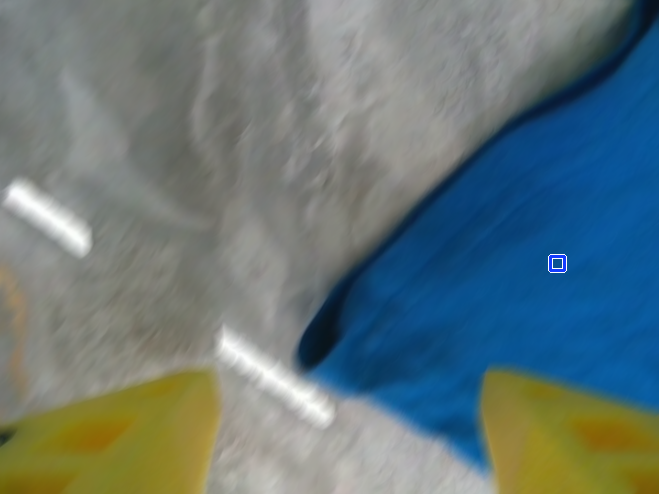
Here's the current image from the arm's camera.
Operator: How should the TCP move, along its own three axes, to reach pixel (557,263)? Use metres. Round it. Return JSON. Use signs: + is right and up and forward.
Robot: {"right_m": 0.06, "up_m": 0.01, "forward_m": 0.03}
